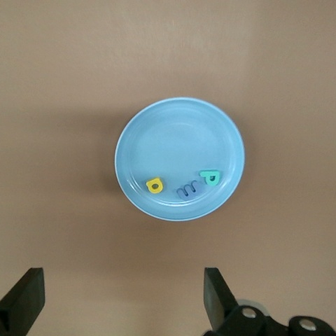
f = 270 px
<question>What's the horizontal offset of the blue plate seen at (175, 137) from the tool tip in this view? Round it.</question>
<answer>Right by 6 cm.</answer>
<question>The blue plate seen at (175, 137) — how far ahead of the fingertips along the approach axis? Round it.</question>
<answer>27 cm.</answer>
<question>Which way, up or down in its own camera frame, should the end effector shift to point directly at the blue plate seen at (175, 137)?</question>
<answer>Up.</answer>
